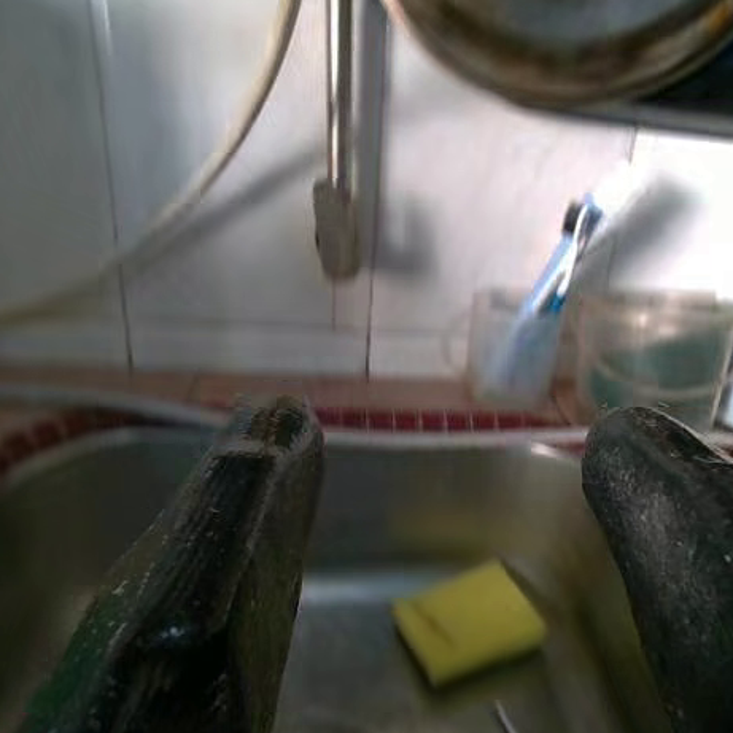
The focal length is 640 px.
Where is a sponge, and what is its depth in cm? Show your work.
Position in the image: (469, 624)
Edges: (409, 648), (527, 599)
Apparent size = √((527 − 409)² + (648 − 599)²) = 128 px
Real size ≈ 9.4 cm
Depth = focal length × real size / apparent size = 640 × 9.4 / 128 = 47.0 cm
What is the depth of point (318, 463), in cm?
9.9
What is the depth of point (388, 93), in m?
0.44
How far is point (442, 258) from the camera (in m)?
0.49
